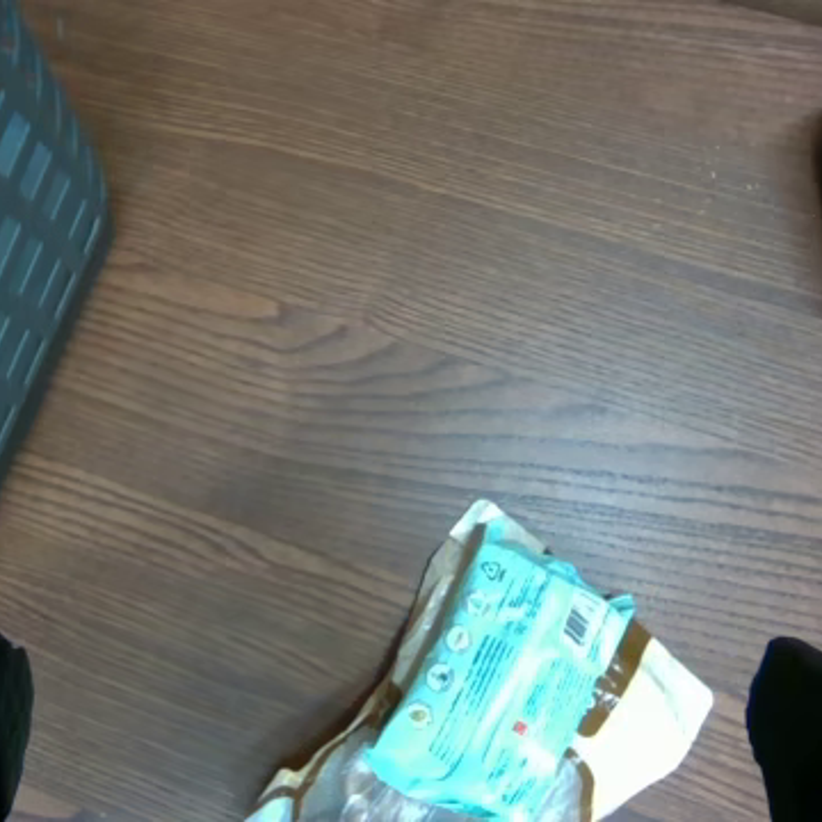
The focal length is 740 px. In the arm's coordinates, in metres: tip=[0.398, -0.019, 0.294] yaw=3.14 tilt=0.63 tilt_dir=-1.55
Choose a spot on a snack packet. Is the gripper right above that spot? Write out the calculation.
Snack packet: at (537, 708)
Spot straight below the gripper: (381, 576)
Error right in the image ≈ 0.071 m
Error up in the image ≈ -0.056 m
Image right, in the arm's axes = (cos(yaw), sin(yaw)) = (cos(3.14), sin(3.14)) = (-1.000, 0.002)
Image up, in the arm's axes = (-sin(yaw), cos(yaw)) = (-0.002, -1.000)
Move = error right · image right + error up · image up = 0.071 · (-1.000, 0.002) + (-0.056) · (-0.002, -1.000) = (-0.071, 0.056) m
Target = tip + move = (0.398, -0.019) + (-0.071, 0.056) = (0.327, 0.037) m
Length of the move = √((-0.071)² + 0.056²) = 0.090 m
Lined up (within 0.02 m)? 0.090 ≥ 0.02, so no
